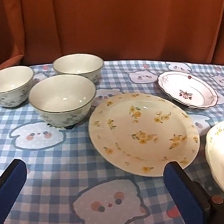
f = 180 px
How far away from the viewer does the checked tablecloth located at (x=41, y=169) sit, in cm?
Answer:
Roughly 25.8cm from the viewpoint.
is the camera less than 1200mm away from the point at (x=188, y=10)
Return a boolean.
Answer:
True
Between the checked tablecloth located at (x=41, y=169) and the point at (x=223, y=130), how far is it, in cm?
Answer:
Around 37.1cm, point to point.
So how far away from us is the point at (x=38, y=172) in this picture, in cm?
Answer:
I'd estimate 25.0cm.
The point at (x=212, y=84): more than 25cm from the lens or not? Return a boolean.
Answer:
True
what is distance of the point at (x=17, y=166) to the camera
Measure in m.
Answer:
Roughly 0.087m.
